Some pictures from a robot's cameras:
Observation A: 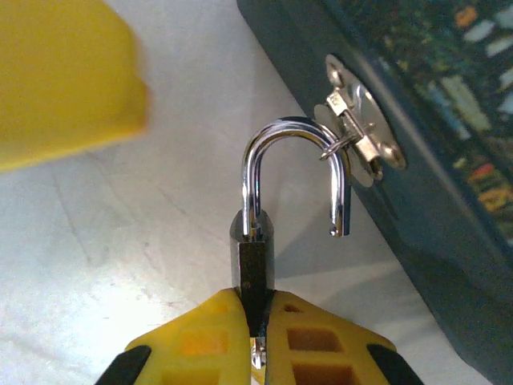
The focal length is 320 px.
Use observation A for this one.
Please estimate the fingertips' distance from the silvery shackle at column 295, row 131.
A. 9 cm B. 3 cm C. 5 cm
C
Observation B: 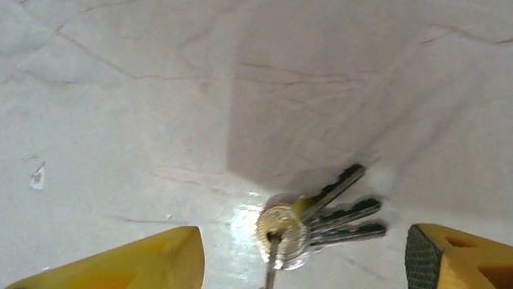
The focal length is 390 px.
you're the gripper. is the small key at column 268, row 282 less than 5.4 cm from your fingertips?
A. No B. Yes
B
